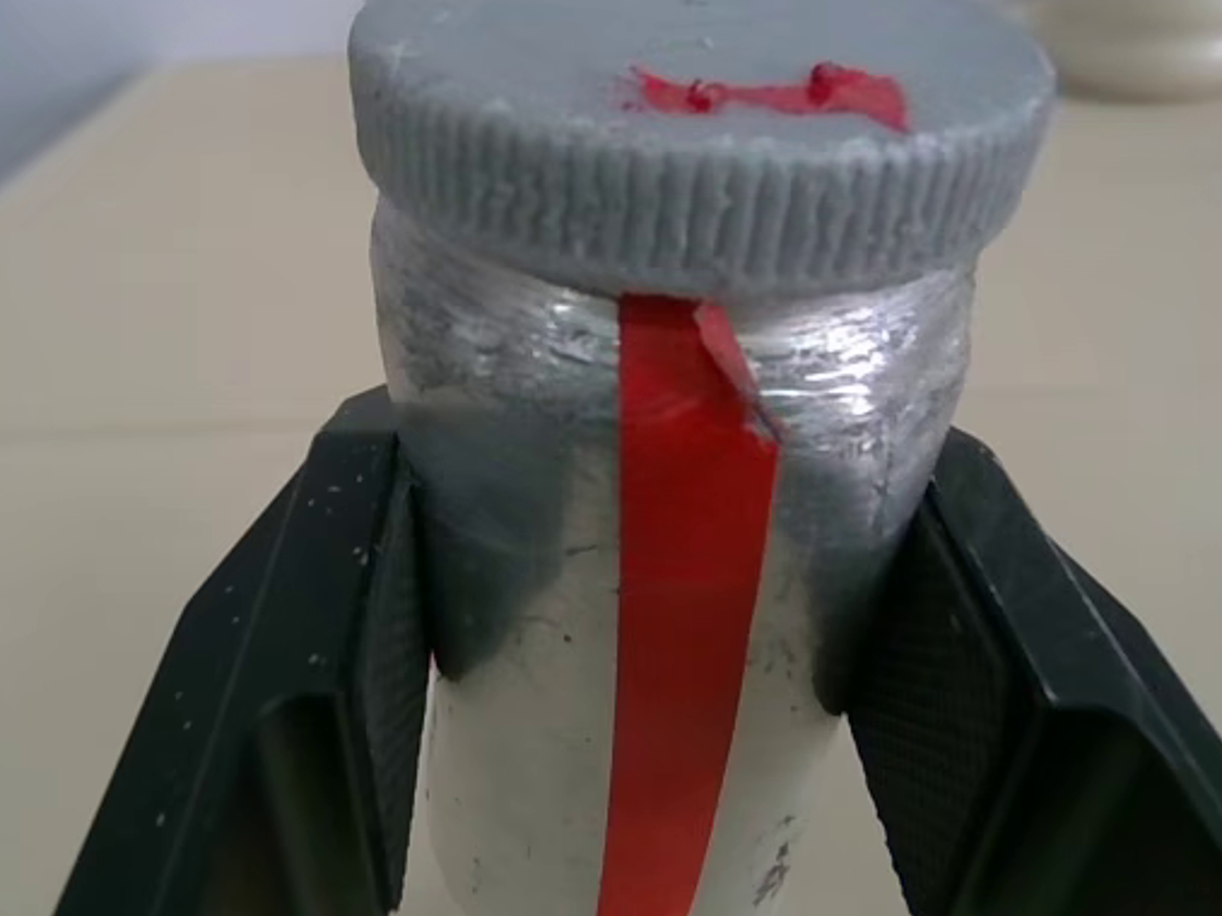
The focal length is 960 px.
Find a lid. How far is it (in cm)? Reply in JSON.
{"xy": [702, 104], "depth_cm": 5.8}
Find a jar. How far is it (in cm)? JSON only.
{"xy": [668, 565], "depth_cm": 6.3}
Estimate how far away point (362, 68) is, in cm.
6.2
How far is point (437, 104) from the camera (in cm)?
5.7
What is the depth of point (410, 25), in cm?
6.5
